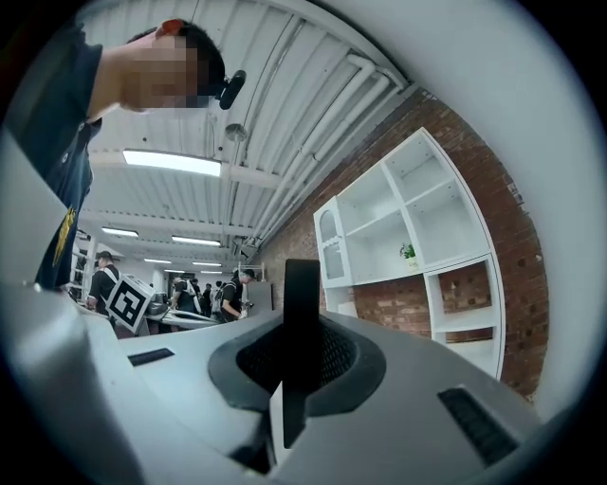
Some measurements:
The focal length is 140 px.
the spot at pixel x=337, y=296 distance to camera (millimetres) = 1069
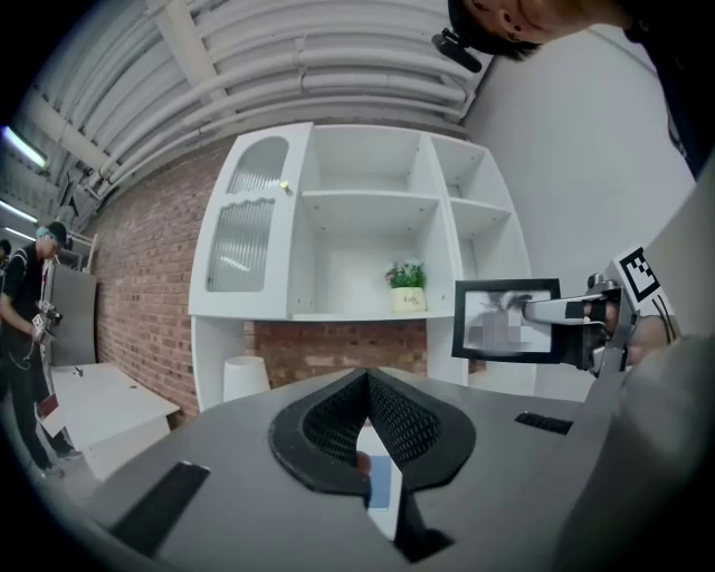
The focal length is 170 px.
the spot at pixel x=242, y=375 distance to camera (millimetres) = 357
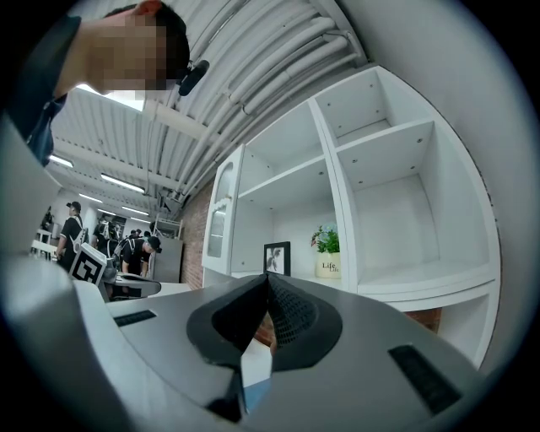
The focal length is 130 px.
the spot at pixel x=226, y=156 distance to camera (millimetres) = 1555
